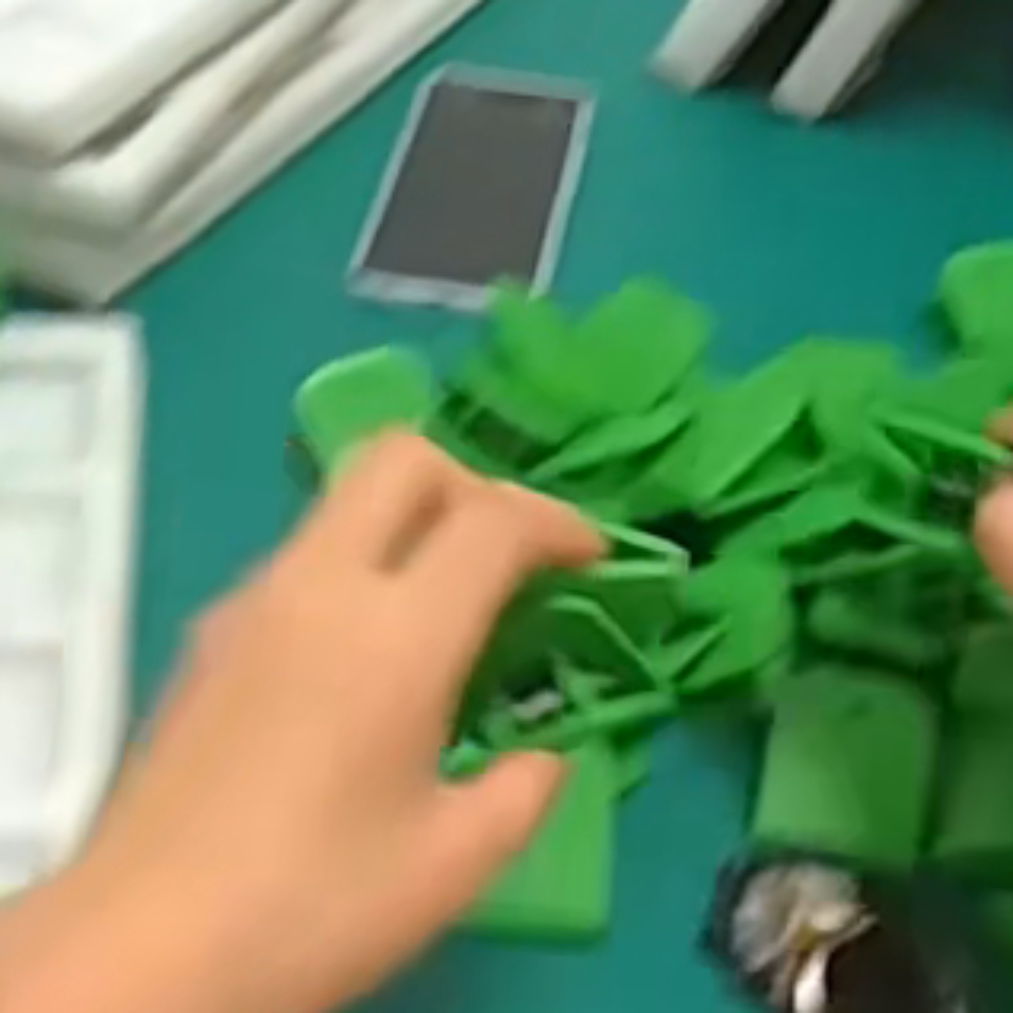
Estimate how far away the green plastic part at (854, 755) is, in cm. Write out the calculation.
Edge pixels: (866, 667), (830, 862)
True size ~ 6.0 cm
Apparent size = sqrt((866 - 830)**2 + (862 - 667)**2) = 198 px
Focal length ~ 1770 px
Depth = focal length * true size / apparent size = 1770 * 6.0 / 198 = 53.6 cm
